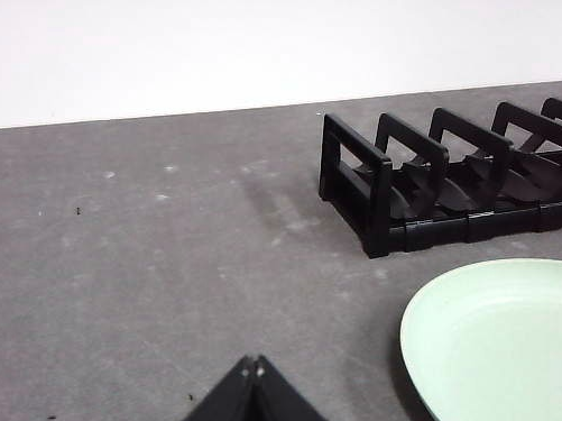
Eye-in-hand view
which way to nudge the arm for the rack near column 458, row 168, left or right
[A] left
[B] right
[B]
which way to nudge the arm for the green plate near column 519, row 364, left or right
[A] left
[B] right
[B]
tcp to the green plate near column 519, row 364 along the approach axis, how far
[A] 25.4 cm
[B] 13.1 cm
[B]
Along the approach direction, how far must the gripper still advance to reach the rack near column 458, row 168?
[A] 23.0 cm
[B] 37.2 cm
[B]
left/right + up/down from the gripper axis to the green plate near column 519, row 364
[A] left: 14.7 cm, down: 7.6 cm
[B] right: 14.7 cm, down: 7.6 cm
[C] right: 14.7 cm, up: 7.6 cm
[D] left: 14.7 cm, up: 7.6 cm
[B]
